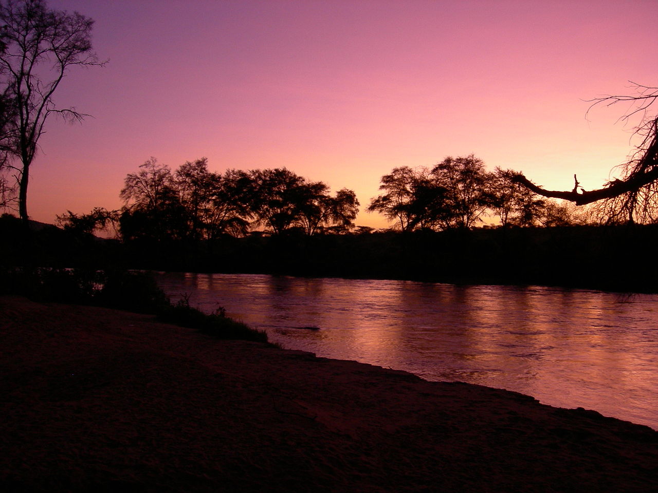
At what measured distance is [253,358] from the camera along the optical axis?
8.34 m

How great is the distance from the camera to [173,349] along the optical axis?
862cm

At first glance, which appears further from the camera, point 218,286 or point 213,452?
point 218,286

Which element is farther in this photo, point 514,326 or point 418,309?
point 418,309

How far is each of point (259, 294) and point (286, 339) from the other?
14.8 meters

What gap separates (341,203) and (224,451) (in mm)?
54556

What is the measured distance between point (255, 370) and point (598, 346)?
9403mm

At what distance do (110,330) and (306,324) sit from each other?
265 inches

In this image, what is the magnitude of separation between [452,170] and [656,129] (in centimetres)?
4627

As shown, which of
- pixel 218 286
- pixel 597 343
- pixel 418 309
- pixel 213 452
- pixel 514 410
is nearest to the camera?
pixel 213 452

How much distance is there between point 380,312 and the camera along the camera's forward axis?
19547 mm

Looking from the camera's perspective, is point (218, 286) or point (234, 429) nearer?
point (234, 429)

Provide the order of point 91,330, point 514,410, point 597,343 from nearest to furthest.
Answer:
1. point 514,410
2. point 91,330
3. point 597,343

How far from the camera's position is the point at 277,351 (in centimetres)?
924

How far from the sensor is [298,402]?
5.50 m

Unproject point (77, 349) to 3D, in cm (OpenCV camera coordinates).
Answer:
(-355, 146, 740)

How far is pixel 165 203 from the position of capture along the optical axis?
58438 mm

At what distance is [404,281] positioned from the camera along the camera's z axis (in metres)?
42.9

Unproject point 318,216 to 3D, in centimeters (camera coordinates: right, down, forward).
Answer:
(-111, -328, 5812)

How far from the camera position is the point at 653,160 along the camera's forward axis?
4.14 meters

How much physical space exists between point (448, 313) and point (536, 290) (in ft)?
52.6

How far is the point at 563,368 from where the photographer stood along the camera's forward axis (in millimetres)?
10258

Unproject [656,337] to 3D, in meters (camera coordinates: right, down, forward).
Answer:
(8.97, 2.50, 14.34)
